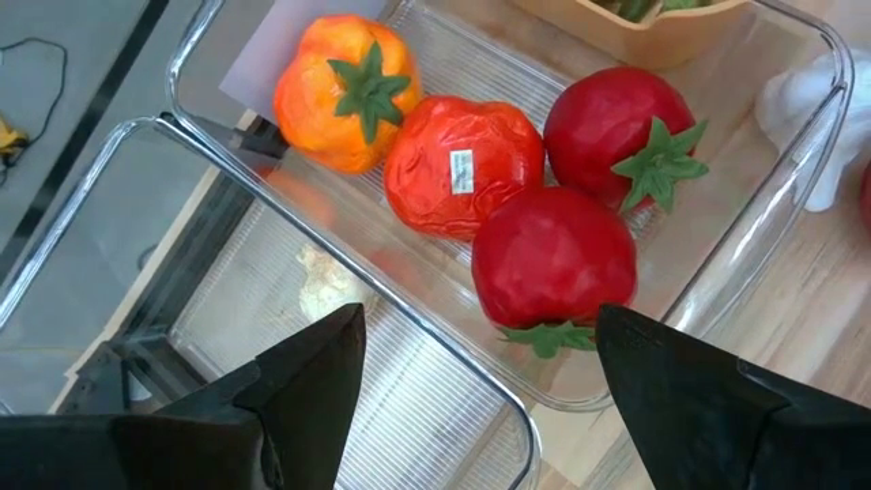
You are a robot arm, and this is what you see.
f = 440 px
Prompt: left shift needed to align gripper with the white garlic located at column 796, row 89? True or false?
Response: False.

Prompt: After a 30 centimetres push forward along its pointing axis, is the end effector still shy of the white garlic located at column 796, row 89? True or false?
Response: False.

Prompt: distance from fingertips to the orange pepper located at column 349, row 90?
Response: 15.3 centimetres.

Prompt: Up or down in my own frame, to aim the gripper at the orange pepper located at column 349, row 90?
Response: Up.

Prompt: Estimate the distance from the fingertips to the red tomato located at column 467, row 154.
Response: 11.1 centimetres.

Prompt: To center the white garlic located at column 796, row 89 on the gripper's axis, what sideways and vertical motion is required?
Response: 17.7 centimetres to the right and 5.6 centimetres up.

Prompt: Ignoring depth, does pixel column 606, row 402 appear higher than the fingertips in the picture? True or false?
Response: False.

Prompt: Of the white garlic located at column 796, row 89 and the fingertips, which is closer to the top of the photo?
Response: The white garlic located at column 796, row 89.

